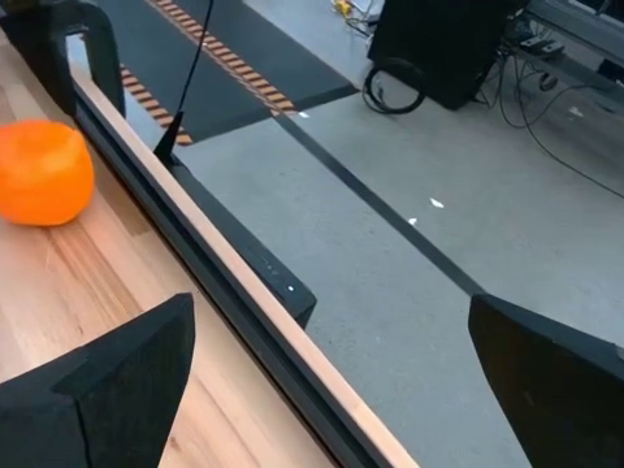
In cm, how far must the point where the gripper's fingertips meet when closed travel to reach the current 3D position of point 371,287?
126.8

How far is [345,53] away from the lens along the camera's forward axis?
2.310 meters

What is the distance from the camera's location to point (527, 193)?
183.4 centimetres

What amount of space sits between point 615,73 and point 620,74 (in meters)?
0.026

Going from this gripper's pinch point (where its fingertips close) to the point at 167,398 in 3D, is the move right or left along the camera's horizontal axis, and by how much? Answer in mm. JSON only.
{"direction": "left", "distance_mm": 37}

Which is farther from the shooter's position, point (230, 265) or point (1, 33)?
point (1, 33)

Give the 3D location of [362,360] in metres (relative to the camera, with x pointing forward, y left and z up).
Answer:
(1.191, -0.140, -0.357)

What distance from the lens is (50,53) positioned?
283 mm

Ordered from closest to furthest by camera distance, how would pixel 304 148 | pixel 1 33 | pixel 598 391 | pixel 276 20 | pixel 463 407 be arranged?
pixel 598 391 < pixel 1 33 < pixel 463 407 < pixel 304 148 < pixel 276 20

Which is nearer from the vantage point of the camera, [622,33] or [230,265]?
[230,265]

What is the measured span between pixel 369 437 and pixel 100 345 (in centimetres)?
20.7

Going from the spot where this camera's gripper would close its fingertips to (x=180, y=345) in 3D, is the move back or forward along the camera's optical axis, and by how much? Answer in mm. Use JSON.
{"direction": "back", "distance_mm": 18}

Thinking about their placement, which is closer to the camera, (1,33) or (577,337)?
(577,337)

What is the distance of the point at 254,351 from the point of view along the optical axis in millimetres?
271

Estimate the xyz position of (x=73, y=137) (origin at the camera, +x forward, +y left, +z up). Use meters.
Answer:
(0.292, 0.168, 0.068)

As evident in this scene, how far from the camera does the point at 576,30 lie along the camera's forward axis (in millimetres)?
1889

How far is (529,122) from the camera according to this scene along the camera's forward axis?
2.214m

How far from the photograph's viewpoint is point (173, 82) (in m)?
1.823

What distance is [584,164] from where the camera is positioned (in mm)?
2057

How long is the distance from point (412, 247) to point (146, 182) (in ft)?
4.155

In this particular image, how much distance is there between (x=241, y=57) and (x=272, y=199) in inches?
37.70

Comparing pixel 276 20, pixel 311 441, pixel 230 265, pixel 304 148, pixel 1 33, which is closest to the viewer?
pixel 311 441

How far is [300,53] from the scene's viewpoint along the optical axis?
2214 millimetres

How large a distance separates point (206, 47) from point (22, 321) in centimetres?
208.4

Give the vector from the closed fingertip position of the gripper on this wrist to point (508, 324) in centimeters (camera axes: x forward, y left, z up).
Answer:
(-1.8, -3.5, -0.1)

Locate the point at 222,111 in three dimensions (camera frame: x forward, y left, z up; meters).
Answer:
(1.765, 0.376, 0.516)

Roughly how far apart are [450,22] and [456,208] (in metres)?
0.875
